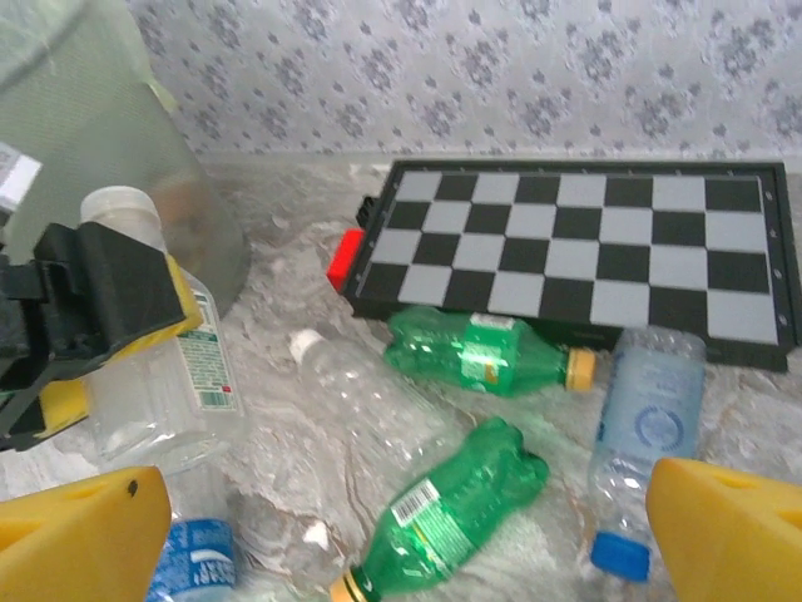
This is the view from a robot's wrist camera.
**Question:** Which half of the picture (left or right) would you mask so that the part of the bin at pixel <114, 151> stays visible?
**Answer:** right

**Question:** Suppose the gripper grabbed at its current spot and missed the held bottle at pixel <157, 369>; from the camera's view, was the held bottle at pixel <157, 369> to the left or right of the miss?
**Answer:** left

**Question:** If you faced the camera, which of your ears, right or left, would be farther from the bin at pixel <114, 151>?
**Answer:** left

